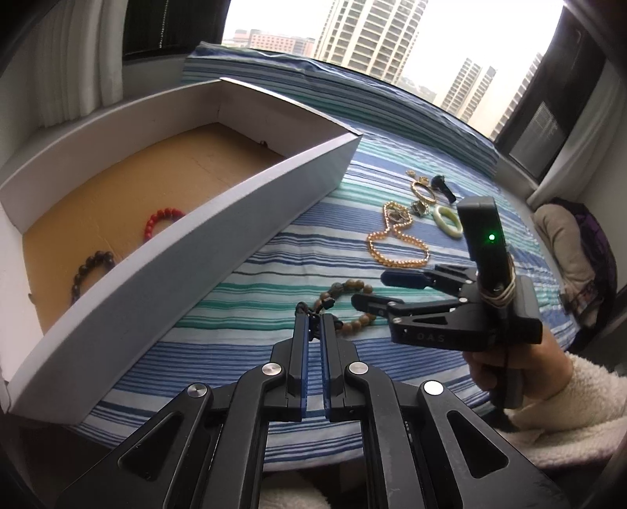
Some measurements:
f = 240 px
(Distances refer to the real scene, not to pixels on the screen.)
The distance of point x=343, y=168 from point x=285, y=175 is about 16 cm.
The distance of point x=258, y=247 from point x=160, y=148 is about 28 cm.
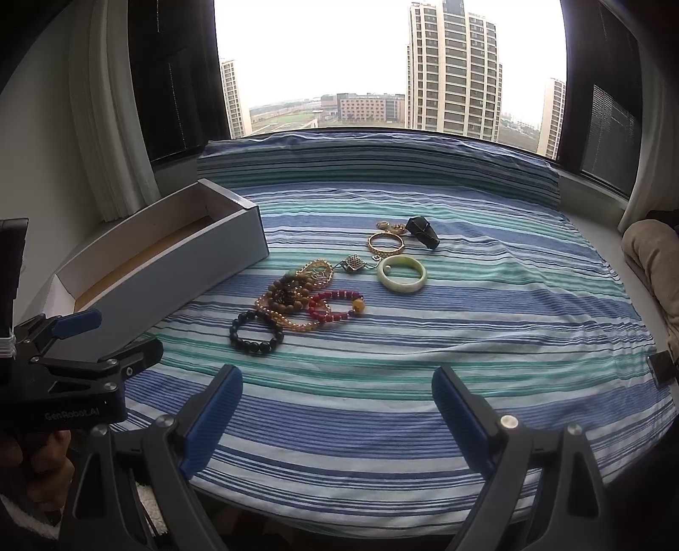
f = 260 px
The distance of point x=539, y=164 from point x=256, y=313 is about 91 cm.
The distance of point x=138, y=322 from point x=279, y=248 is about 28 cm.
